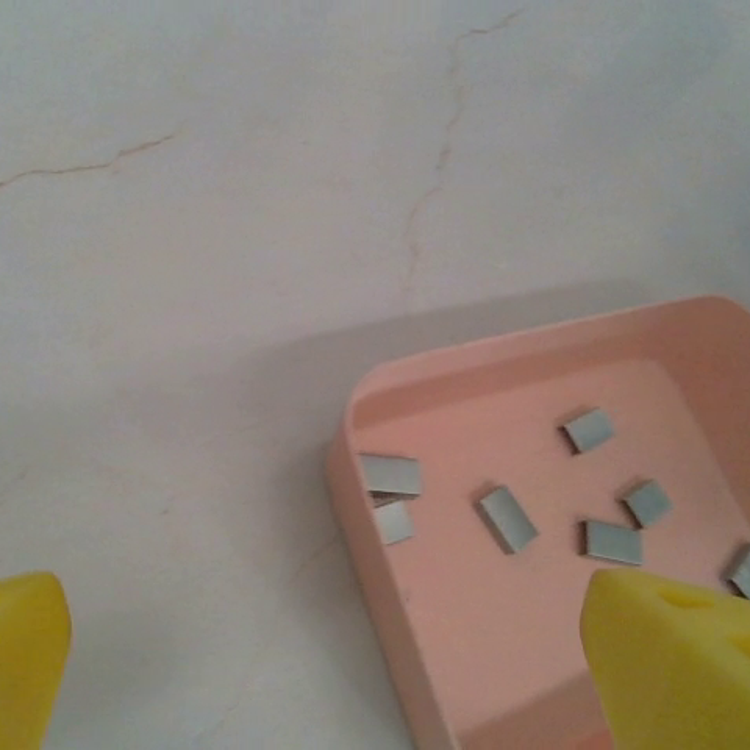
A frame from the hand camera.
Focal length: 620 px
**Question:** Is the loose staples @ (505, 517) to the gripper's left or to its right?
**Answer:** Right

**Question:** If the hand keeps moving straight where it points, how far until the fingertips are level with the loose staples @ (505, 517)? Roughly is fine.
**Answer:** 4 inches

